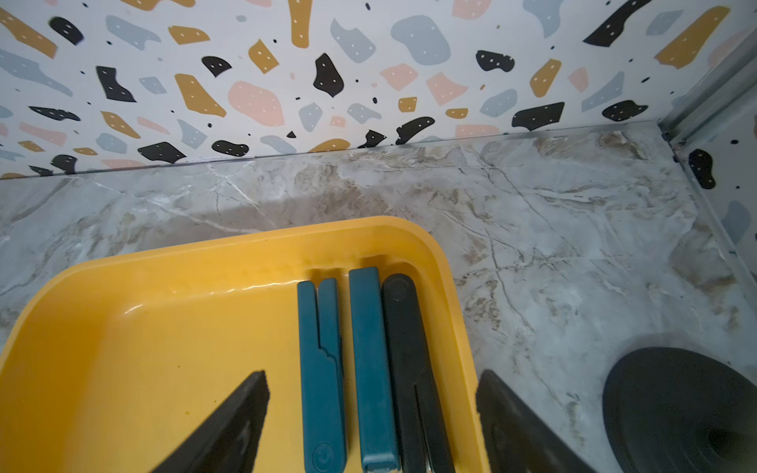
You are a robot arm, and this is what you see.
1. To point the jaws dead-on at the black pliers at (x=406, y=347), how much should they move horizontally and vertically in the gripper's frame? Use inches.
You'd move 1.0 inches to the right and 3.4 inches down.
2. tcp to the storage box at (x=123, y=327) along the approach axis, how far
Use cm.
Close to 14.3 centimetres.
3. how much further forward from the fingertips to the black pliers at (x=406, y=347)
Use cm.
9.3 centimetres.
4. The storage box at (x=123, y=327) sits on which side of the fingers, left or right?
Left, as far as I can tell.
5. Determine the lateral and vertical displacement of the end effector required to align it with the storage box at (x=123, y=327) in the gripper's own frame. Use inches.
Aligning the claw with the storage box at (x=123, y=327) in the end effector's frame takes 10.4 inches to the left and 4.6 inches down.
